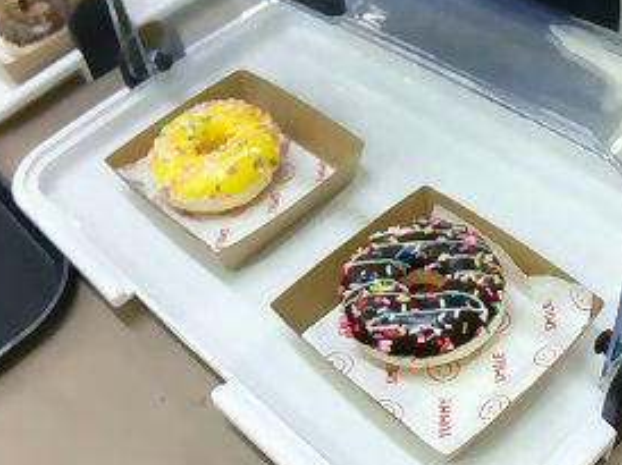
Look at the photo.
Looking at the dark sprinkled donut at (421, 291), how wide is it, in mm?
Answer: Just about 91 millimeters.
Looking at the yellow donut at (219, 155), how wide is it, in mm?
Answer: Just about 87 millimeters.
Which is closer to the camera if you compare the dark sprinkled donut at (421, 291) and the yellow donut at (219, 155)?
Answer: I'd say the dark sprinkled donut.
